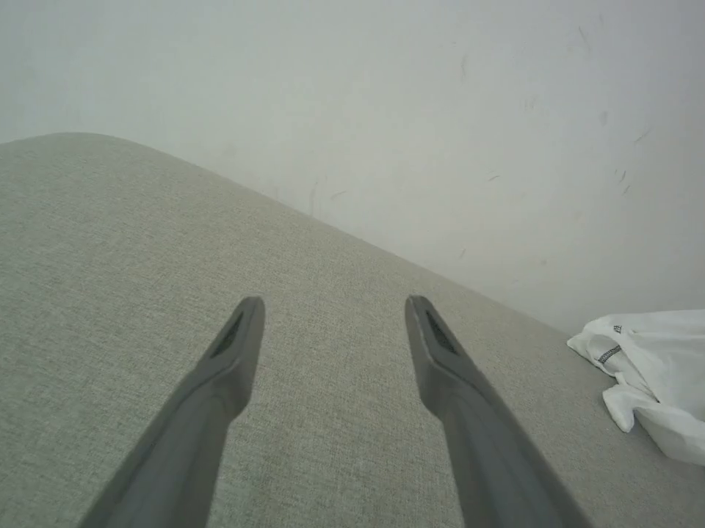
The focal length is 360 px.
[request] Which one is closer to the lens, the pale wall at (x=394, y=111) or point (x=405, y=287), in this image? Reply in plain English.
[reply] Point (x=405, y=287) is closest.
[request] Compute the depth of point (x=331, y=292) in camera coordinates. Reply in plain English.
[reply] 303 mm or so.
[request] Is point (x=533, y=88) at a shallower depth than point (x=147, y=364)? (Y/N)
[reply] N.
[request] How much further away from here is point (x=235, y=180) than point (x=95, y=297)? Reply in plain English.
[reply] The gap is 365 mm.
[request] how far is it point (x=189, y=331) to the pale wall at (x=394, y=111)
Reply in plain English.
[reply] Roughly 409 mm in a straight line.
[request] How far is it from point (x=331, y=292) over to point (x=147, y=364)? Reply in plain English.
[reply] Looks like 149 mm.
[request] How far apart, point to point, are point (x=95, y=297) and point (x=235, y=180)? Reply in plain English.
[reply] They're about 398 mm apart.
